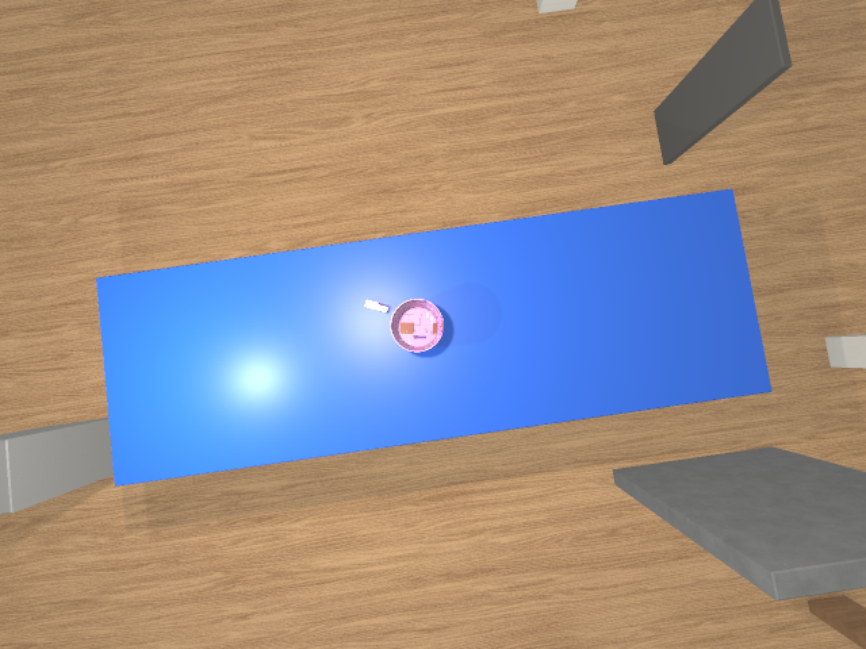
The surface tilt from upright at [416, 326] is 90 deg.
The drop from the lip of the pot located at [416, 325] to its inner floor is 7.8 cm.
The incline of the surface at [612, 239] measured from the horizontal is 0 deg.
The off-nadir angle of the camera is 4 deg.
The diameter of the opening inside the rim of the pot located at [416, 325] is 13.6 cm.
